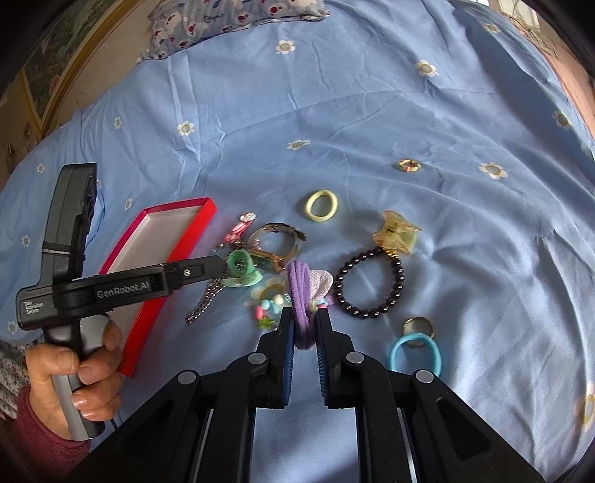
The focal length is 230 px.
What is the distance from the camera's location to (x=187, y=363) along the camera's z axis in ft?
0.567

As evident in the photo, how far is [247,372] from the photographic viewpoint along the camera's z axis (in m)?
0.065

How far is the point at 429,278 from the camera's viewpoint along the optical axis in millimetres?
164

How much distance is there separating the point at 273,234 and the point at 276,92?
387mm

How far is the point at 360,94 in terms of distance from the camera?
373 mm

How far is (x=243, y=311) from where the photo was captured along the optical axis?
203 millimetres

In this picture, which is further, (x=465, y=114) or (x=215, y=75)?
(x=215, y=75)

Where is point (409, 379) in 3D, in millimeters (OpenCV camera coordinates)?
(37, 43, 64)

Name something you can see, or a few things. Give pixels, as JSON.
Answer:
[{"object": "yellow hair tie", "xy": [322, 206]}, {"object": "purple hair tie", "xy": [300, 297]}, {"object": "blue hair tie", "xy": [415, 353]}, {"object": "gold ring", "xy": [418, 327]}, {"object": "dark bead bracelet", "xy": [368, 286]}]

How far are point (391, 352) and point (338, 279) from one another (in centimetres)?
7.9

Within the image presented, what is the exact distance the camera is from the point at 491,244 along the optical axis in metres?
0.155

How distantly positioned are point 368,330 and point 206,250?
23.3 cm

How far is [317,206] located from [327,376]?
0.212m

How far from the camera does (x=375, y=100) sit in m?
0.363

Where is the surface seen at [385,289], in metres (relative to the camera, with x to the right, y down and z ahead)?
(0.067, 0.028, 0.174)

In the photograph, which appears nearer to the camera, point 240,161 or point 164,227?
point 164,227

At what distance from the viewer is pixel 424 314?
14.6 centimetres

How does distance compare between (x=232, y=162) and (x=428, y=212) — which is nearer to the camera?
(x=428, y=212)
